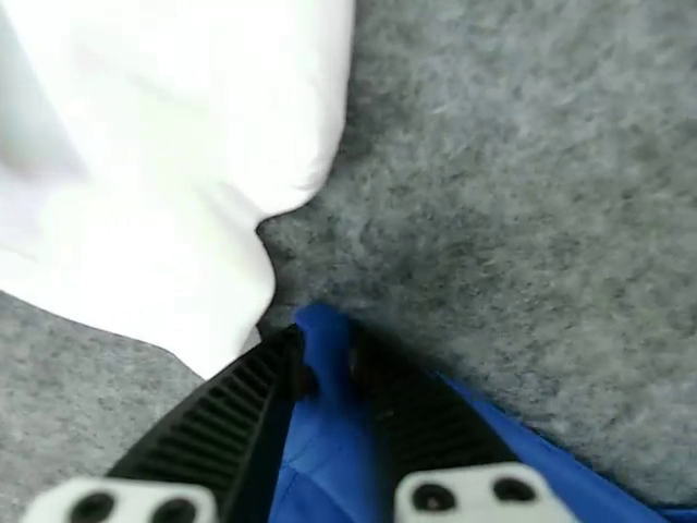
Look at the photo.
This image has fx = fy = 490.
need distance the white shirt near (142, 165) to the spot at (225, 452)
(in inches) Return JSON.

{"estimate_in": 2.3}

What's nearer the camera in this picture, the spot at (579, 393) or the spot at (653, 37)? Return JSON.

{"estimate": "spot at (653, 37)"}

Say whether the spot at (37, 414) sits closer to the lens than the white shirt near (142, 165) does. Return JSON.

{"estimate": false}

Give the depth of the spot at (225, 452) relative to the camera. (in inches) Return JSON.

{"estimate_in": 3.4}

Distance of the spot at (54, 347) from the lens? (in inches) Return JSON.

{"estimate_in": 5.4}

distance from camera to the spot at (445, 110)? (in inches) Return JSON.

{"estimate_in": 3.6}

Looking at this photo, what's the depth of the spot at (158, 100)? (in inches) Return JSON.

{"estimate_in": 3.7}

The spot at (37, 414) is how far from the spot at (54, 347)? (in inches) Return JSON.

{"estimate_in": 1.4}

